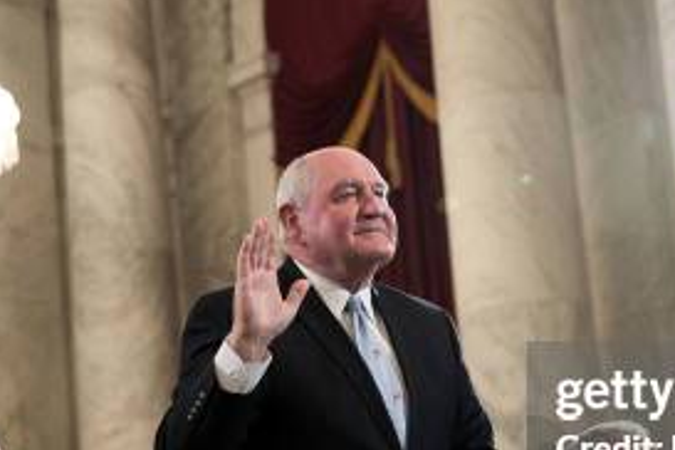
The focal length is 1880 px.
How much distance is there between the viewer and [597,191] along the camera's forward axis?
1034 cm

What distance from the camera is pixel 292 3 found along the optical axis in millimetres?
12853

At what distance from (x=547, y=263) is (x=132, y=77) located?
13.9 feet

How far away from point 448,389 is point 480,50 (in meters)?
6.09

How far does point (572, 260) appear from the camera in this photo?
9.62m

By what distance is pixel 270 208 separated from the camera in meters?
12.9

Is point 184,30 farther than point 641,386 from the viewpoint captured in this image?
Yes

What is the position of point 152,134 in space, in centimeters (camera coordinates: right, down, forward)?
(-126, -62, 1285)

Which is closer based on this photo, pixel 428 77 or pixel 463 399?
pixel 463 399

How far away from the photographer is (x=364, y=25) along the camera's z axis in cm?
1222

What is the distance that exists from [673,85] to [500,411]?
6.21ft

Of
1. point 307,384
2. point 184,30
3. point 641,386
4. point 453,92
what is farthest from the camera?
point 184,30

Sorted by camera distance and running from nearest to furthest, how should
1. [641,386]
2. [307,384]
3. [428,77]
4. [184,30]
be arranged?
[307,384], [641,386], [428,77], [184,30]

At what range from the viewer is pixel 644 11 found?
34.3 ft

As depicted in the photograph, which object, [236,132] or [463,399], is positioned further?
[236,132]

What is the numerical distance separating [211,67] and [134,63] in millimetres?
947

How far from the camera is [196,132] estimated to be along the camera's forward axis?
539 inches

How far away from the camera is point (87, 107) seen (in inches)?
499

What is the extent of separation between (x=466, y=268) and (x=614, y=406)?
8.05 feet

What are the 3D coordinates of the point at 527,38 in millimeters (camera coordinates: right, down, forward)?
(999, -979, 9824)

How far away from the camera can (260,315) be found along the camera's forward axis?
3.26m

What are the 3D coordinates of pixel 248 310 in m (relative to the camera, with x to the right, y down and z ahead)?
(-0.15, 0.15, 3.27)

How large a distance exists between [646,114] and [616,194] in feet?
1.56
